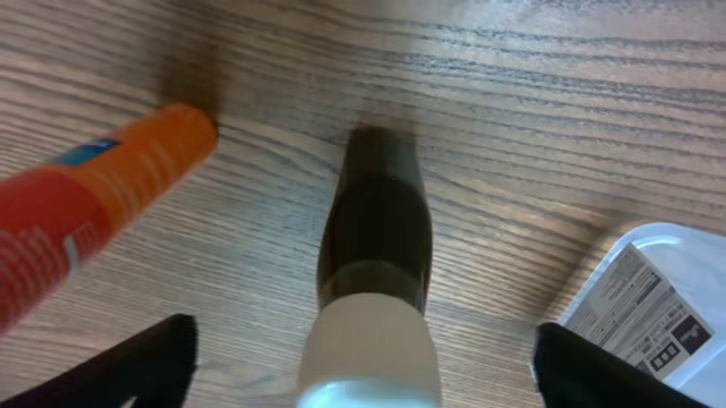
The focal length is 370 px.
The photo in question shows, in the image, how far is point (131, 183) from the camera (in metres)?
0.108

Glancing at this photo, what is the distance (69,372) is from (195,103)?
0.119m

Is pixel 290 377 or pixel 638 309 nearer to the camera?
pixel 638 309

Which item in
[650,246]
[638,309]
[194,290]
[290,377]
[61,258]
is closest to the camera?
[61,258]

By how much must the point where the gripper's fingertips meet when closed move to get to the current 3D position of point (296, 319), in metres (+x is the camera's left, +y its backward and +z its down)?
(0.038, -0.115, 0.031)

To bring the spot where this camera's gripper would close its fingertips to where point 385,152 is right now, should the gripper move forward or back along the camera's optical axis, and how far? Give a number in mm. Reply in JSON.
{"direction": "forward", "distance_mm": 52}

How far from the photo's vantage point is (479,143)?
0.517ft

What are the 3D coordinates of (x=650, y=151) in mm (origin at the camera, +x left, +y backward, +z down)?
(-122, -156, -23)

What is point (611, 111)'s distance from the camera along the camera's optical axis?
0.489ft

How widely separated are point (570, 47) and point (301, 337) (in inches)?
7.74

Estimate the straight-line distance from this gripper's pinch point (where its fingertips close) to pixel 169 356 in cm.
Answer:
4.5

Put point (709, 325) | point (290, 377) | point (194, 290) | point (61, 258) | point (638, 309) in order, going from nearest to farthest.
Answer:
point (61, 258) < point (709, 325) < point (638, 309) < point (194, 290) < point (290, 377)

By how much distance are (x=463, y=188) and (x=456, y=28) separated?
0.067 m

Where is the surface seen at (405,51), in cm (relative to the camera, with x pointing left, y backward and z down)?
(-1.5, -14.2, -5.9)

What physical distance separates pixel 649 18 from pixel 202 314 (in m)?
0.251

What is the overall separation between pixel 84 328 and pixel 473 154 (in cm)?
24.8

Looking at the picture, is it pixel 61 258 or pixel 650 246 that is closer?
pixel 61 258

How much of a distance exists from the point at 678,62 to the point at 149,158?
0.195 m

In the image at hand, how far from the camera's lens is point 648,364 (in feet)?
0.436

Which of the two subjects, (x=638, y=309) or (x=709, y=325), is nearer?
(x=709, y=325)

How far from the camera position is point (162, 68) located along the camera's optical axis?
0.490 ft

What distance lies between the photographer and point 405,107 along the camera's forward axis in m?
0.152

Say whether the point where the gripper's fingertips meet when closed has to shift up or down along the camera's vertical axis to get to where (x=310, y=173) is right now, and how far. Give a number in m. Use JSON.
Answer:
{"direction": "up", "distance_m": 0.048}

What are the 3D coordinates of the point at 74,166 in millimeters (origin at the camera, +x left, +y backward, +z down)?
(78, -97, -10)

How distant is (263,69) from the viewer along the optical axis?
148mm

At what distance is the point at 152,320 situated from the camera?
217 mm

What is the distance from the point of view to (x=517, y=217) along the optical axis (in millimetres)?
173
